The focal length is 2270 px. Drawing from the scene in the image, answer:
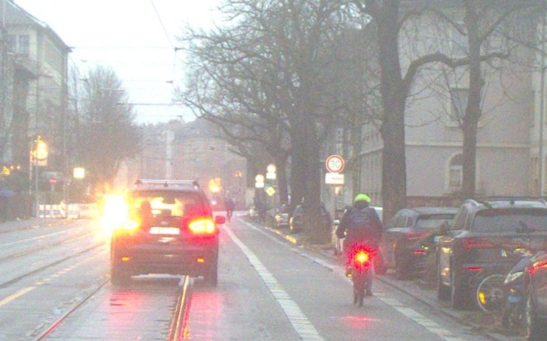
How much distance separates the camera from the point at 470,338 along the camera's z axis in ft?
94.5

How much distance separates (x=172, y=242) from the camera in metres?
37.9

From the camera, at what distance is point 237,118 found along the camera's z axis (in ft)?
247

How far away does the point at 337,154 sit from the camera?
75400mm

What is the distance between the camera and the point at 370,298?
35085mm

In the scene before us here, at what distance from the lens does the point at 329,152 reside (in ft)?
247

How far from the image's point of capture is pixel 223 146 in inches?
2976

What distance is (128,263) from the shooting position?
37.8 m
